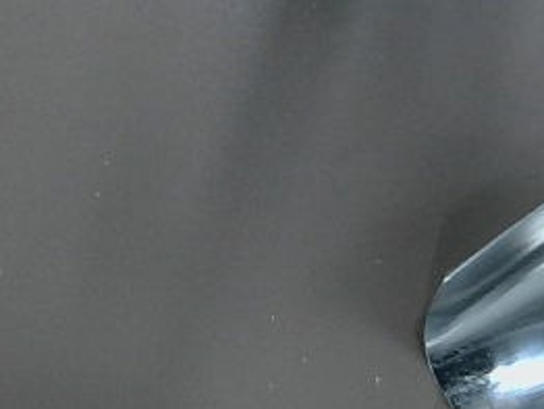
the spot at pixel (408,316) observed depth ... 34.8 centimetres.
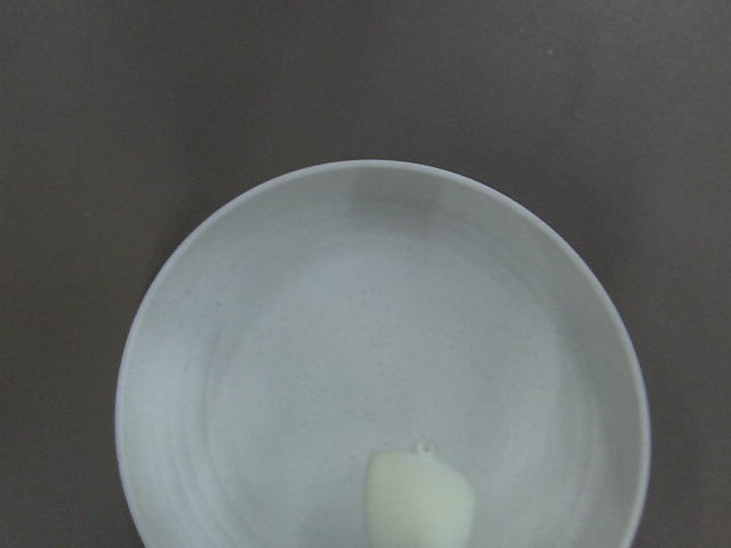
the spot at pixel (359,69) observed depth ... 22.7 centimetres.
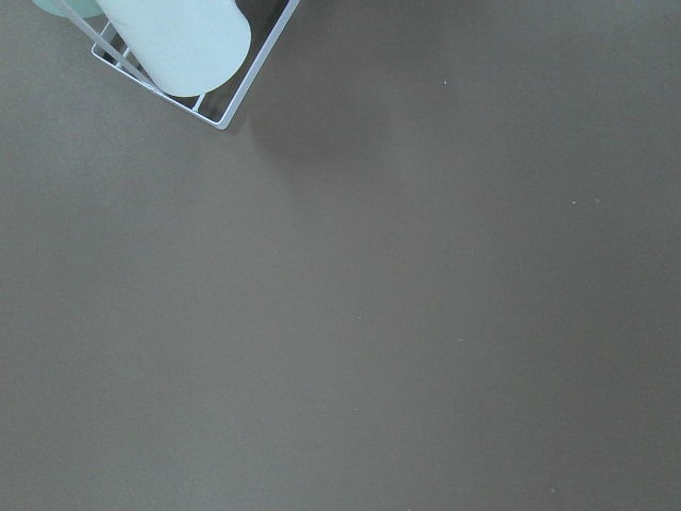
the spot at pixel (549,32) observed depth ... 40.2 centimetres.
